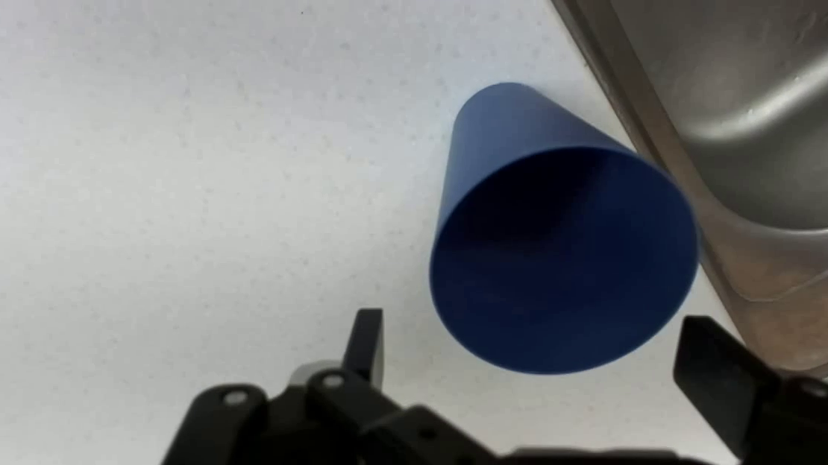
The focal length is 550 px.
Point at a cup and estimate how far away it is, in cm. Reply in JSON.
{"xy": [562, 270], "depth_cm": 25.1}
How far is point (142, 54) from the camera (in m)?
0.28
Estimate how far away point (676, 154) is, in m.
0.34
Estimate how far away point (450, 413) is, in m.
0.43
